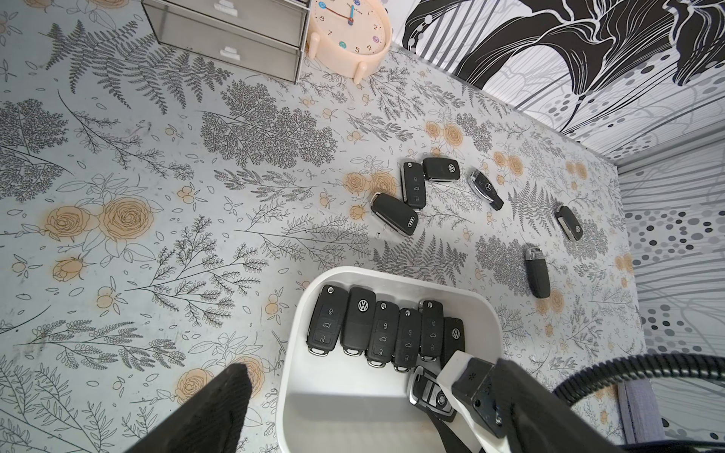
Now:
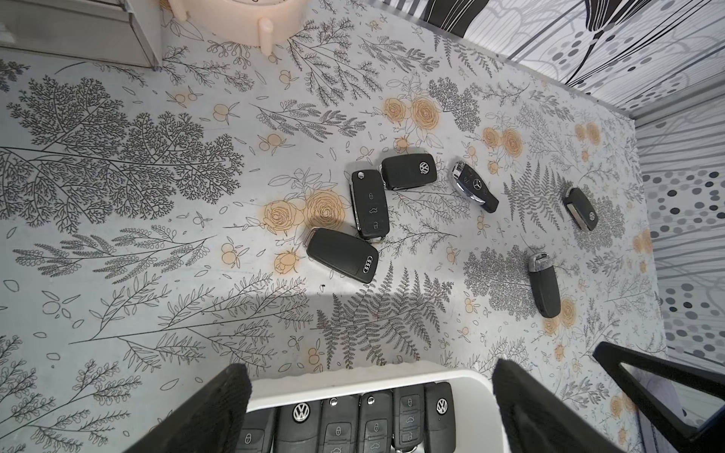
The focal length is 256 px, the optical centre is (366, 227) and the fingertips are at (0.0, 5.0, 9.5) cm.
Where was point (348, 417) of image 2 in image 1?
[392, 319]
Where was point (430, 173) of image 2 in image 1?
[455, 173]
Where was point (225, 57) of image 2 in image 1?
[332, 81]
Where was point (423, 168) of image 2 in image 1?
[451, 168]
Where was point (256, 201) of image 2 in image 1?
[342, 170]
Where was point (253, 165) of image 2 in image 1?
[343, 148]
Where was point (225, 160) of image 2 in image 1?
[327, 142]
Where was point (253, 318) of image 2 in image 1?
[334, 243]
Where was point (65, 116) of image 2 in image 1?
[246, 102]
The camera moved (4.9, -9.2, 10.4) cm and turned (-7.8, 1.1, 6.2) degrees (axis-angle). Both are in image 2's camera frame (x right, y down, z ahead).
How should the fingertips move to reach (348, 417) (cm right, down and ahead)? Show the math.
Same point in image 1: (392, 319)
Lens distortion: small
Corrected for the turn = (392, 319) rotated by (7.8, -1.1, -6.2) degrees = (394, 278)
Shift in y = 278 - 417 = -139 px
Pixels from centre = 278 - 227 = 51 px
Depth = (focal length · move down - pixels from centre · move ahead) / shift = (256 · (-9.2) - 51 · 10.4) / (-139) = (-2355.2 - 530.4) / (-139) = -2885.6 / (-139) = 20.8 cm
Right of the camera ≈ -1.5 cm
Down from the camera ≈ 14.5 cm
Offset = (right, down, depth) - fingertips = (-1.5, 14.5, 20.8) - (0.0, 5.0, 9.5) = (-1.5, 9.5, 11.3) cm
Between the fingers? no
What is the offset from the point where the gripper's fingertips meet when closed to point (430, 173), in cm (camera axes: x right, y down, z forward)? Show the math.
Same point in image 1: (455, 173)
Lens distortion: small
Corrected for the turn = (455, 173) rotated by (7.8, -1.1, -6.2) degrees = (445, 126)
Shift in y = 126 - 173 = -47 px
Pixels from centre = 126 - 227 = -101 px
Depth = (focal length · move down - pixels from centre · move ahead) / shift = (256 · (-9.2) - (-101) · 10.4) / (-47) = (-2355.2 - (-1050.4)) / (-47) = -1304.8 / (-47) = 27.8 cm
Right of the camera ≈ 7.0 cm
Down from the camera ≈ -5.5 cm
Offset = (right, down, depth) - fingertips = (7.0, -5.5, 27.8) - (0.0, 5.0, 9.5) = (7.0, -10.5, 18.3) cm
Between the fingers? no
